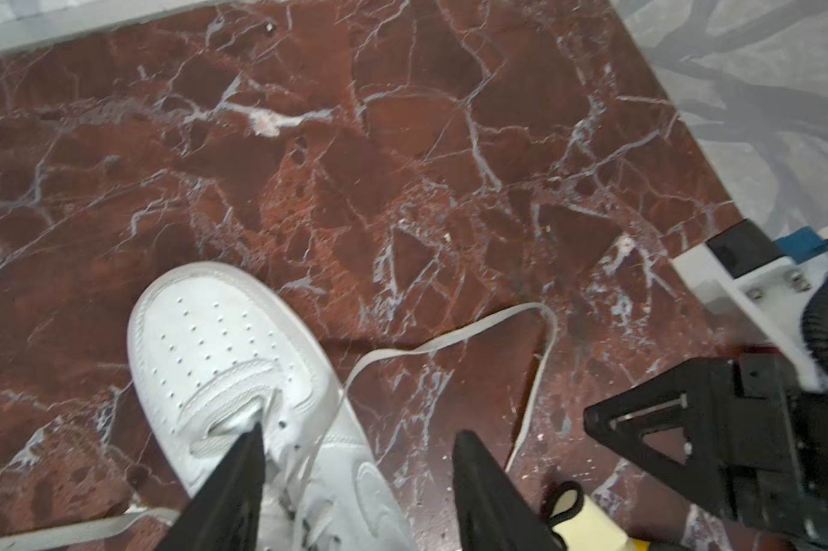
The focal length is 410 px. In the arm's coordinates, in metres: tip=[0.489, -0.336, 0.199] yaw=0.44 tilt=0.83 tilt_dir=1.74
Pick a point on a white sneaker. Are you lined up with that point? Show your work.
White sneaker: pixel (229, 362)
Going straight down, the gripper lands at: (287, 411)
Error right in the image ≈ -0.029 m
Error up in the image ≈ 0.021 m
Image right, in the arm's axes = (cos(yaw), sin(yaw)) = (cos(0.44), sin(0.44)) = (0.905, 0.426)
Image up, in the arm's axes = (-sin(yaw), cos(yaw)) = (-0.426, 0.905)
Move = error right × image right + error up × image up = -0.029 × (0.905, 0.426) + 0.021 × (-0.426, 0.905) = (-0.035, 0.007) m
Goal = tip + move = (0.489, -0.336) + (-0.035, 0.007) = (0.454, -0.329) m
Distance to move = √((-0.035)² + 0.007²) = 0.036 m
Lined up (within 0.02 m)? 0.036 ≥ 0.02, so no
